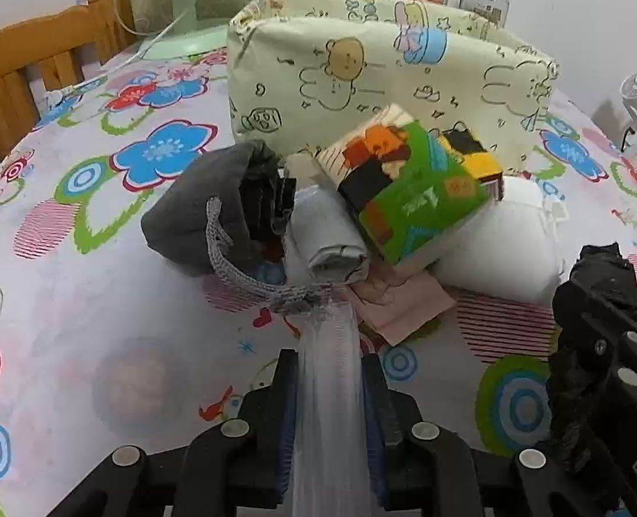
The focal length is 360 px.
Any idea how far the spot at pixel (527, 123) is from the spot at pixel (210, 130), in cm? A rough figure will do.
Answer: It comes to 23 centimeters.
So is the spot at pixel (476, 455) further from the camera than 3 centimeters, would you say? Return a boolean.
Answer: True
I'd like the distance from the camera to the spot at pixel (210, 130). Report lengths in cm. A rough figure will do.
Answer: Close to 26 centimeters.
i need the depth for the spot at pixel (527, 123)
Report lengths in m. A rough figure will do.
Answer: Estimated at 0.19 meters.
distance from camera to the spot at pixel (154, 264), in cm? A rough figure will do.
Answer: Maybe 18 centimeters.
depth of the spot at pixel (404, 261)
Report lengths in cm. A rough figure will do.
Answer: Depth: 14 centimeters.
